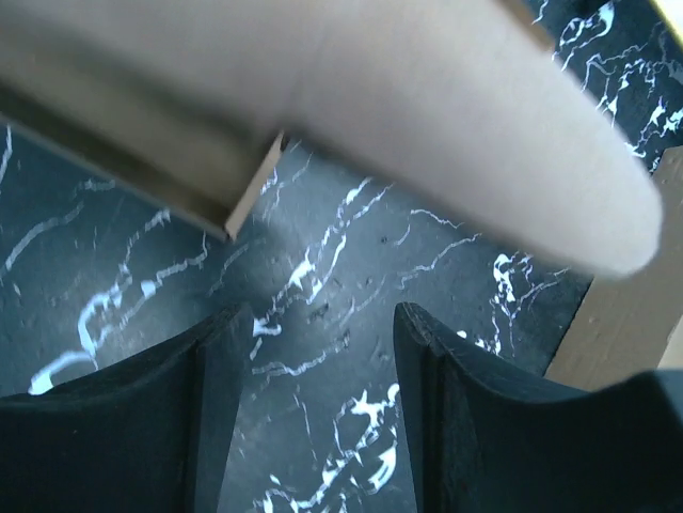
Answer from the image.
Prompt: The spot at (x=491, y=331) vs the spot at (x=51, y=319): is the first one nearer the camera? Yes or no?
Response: no

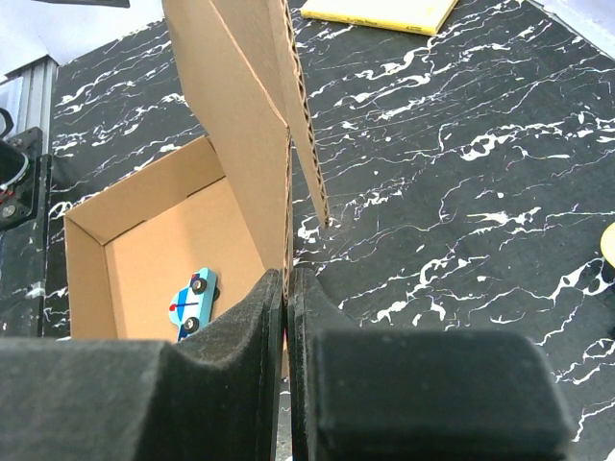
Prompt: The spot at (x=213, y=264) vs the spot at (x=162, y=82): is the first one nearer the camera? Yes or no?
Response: yes

